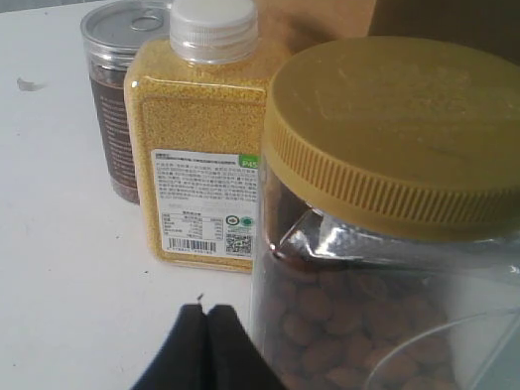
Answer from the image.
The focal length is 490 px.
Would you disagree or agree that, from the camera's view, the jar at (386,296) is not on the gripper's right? disagree
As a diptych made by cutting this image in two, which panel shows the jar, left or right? right
